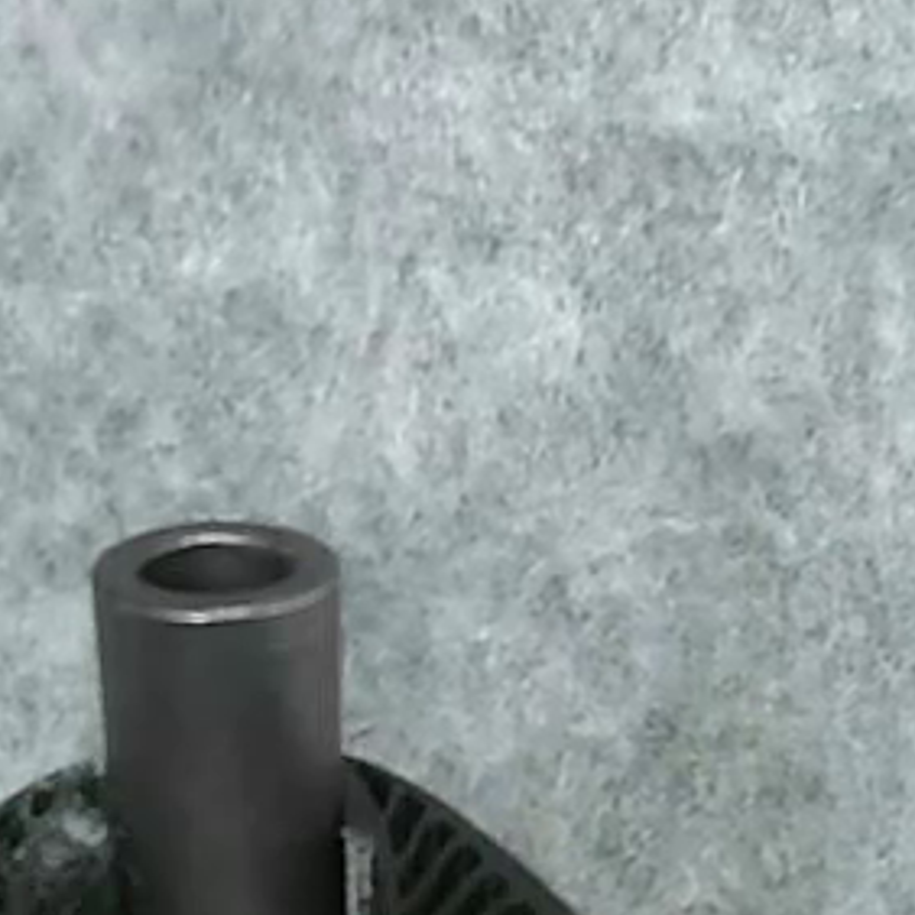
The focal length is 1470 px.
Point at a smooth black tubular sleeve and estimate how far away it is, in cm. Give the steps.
Position in the image: (215, 611)
Edge pixels: (104, 772), (341, 764)
Span in pixels = sqrt((341 - 104)**2 + (772 - 764)**2) = 237 px
Actual span ~ 1.8 cm
Distance from the camera = focal length * actual span / span in pixels = 1470 * 1.8 / 237 = 11.2 cm
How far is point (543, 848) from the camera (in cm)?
14.9
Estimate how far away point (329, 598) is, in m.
0.11
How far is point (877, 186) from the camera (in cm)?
16.3
